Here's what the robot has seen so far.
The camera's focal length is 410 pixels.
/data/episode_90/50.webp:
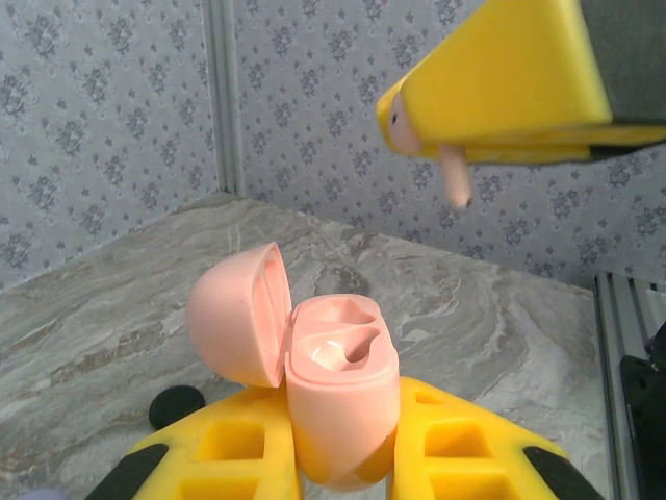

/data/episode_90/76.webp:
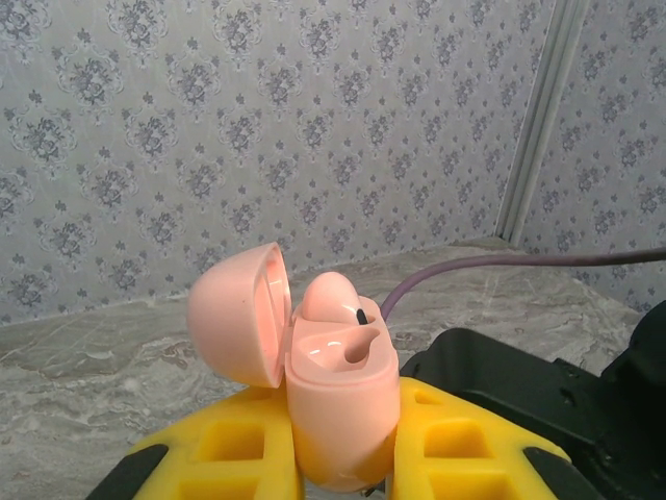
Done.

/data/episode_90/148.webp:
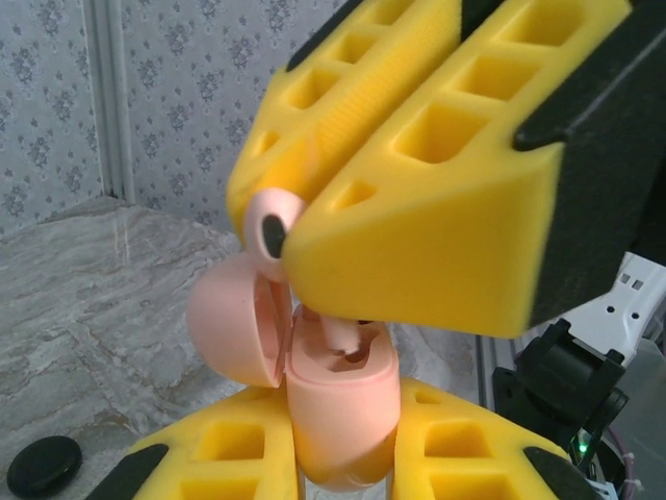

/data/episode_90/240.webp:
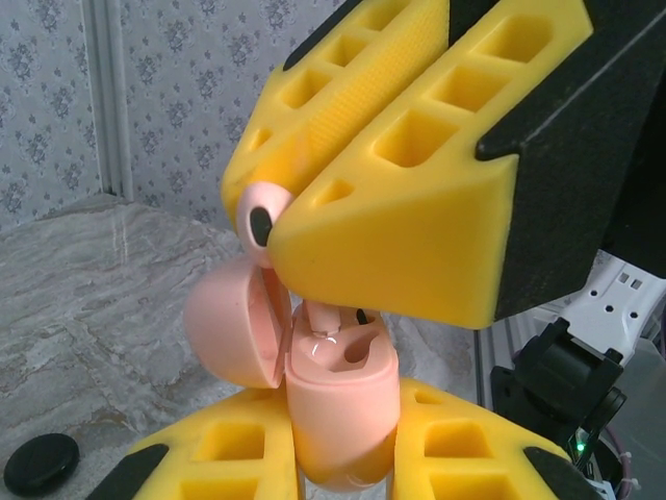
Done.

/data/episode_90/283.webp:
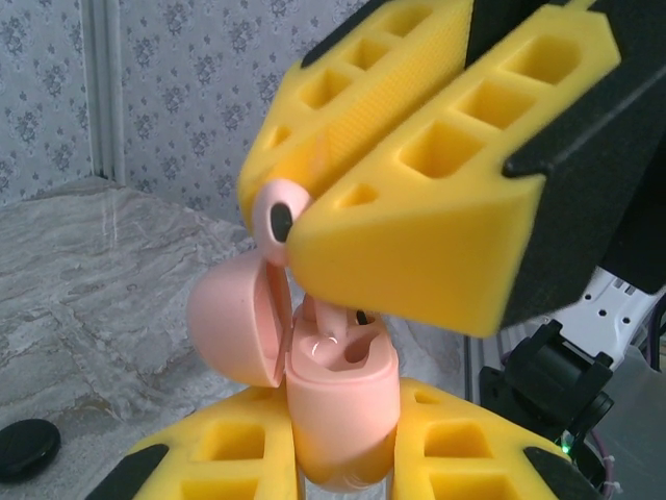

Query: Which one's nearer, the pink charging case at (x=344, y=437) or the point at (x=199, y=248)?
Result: pink charging case at (x=344, y=437)
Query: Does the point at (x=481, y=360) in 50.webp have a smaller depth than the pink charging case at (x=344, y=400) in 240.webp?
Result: No
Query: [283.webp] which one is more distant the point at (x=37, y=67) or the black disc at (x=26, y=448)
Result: point at (x=37, y=67)
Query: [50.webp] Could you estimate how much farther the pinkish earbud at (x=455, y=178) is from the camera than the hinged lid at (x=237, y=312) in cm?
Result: 3.3
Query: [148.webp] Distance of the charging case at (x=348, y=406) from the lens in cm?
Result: 6.4
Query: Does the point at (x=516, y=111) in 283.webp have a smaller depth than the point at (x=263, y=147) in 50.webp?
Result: Yes
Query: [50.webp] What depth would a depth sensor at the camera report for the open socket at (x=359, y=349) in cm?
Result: 7.9
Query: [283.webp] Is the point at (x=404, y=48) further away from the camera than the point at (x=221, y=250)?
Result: No
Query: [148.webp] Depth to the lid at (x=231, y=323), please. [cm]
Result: 6.5
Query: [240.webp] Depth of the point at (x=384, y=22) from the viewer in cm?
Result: 9.2
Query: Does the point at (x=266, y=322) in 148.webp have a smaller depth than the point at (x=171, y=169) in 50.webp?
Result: Yes
